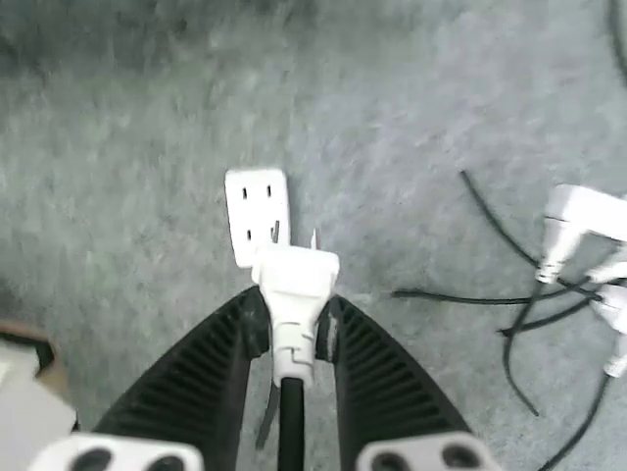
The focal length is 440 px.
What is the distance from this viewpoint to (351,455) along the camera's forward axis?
0.081 m

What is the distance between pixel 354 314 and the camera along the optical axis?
12.2cm

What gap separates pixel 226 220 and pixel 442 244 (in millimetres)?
128

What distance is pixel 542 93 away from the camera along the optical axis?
9.95 inches

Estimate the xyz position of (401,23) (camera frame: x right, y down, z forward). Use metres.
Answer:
(0.040, -0.108, 0.226)

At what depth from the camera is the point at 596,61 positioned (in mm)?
254

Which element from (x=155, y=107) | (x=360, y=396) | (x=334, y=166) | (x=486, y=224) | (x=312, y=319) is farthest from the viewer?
(x=486, y=224)

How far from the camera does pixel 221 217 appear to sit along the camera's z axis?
0.776 ft

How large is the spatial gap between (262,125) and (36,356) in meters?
0.173

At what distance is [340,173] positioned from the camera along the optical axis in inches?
9.52

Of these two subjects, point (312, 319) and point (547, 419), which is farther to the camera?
point (547, 419)

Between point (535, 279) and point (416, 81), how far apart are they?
150 millimetres

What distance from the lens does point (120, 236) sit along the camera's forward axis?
229 mm

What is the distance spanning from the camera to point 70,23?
0.648 ft

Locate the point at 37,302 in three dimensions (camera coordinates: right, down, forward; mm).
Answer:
(-149, 35, 231)

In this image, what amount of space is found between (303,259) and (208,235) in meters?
0.126

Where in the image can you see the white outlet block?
[257, 211]

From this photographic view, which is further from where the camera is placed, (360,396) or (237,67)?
(237,67)
